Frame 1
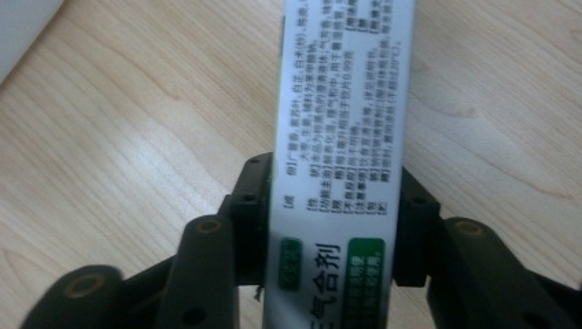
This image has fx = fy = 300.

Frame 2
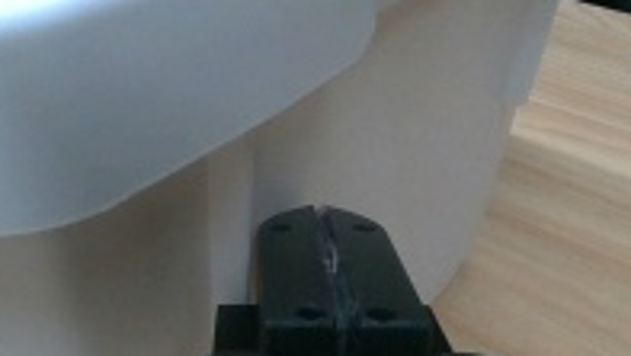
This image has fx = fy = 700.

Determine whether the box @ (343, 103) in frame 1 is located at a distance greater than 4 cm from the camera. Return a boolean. true
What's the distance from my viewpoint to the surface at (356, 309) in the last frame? About 7.9 cm.
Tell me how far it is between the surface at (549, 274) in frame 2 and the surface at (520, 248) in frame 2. They're about 1.4 cm apart.
